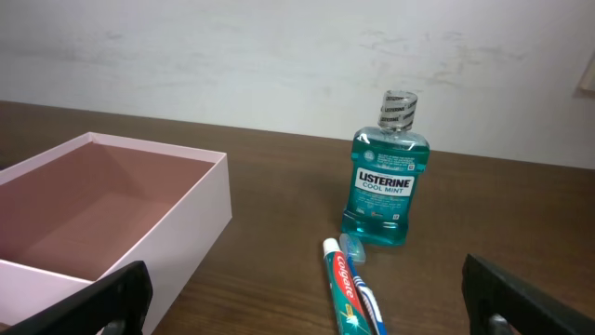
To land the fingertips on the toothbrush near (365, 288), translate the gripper 66 millimetres right, 151 millimetres down and 138 millimetres forward.
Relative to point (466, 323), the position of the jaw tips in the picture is higher.
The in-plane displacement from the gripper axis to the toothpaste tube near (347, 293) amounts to 47 millimetres right and 147 millimetres down.
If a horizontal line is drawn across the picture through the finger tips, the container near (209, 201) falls above it.
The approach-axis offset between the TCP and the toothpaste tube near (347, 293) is 128 millimetres.
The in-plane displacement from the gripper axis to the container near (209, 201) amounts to 91 millimetres left and 94 millimetres down.
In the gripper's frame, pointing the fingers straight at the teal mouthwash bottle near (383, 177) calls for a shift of 90 millimetres right and 69 millimetres down.
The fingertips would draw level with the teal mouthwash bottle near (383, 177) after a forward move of 208 millimetres.
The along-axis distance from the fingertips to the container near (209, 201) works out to 201 millimetres.
